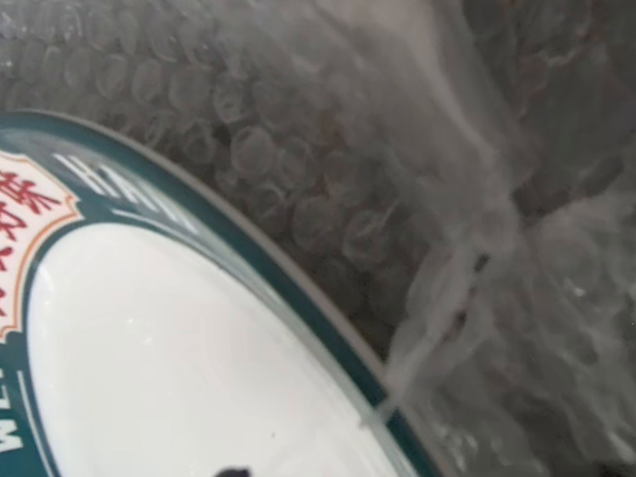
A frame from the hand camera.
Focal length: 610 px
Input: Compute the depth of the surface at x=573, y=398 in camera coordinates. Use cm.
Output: 9.2
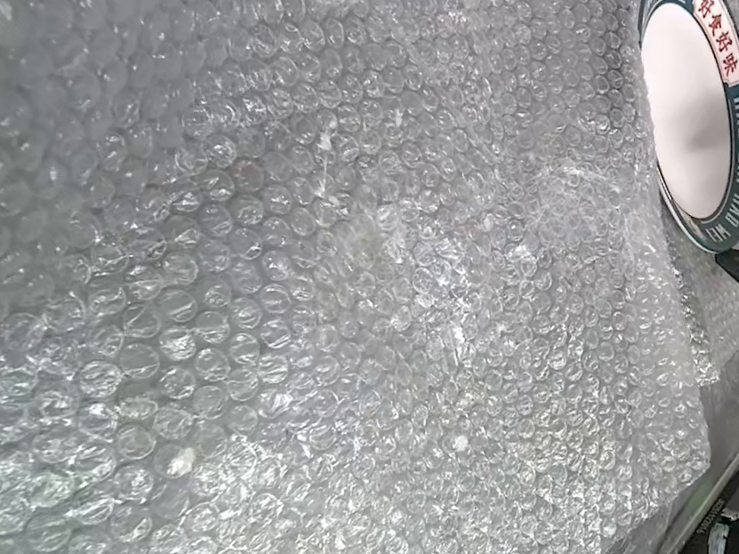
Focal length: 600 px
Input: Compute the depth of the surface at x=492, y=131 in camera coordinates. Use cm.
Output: 29.0
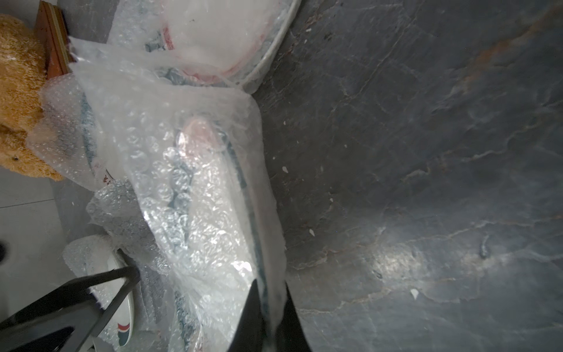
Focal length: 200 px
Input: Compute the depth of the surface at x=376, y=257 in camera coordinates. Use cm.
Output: 14.7
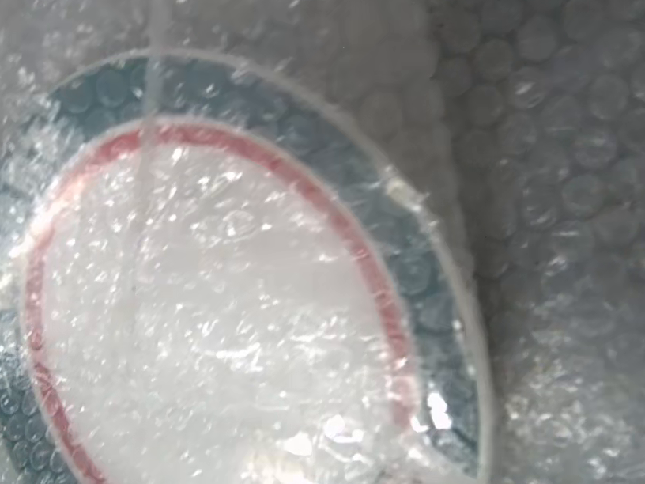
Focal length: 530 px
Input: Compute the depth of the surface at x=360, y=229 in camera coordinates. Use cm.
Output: 16.4
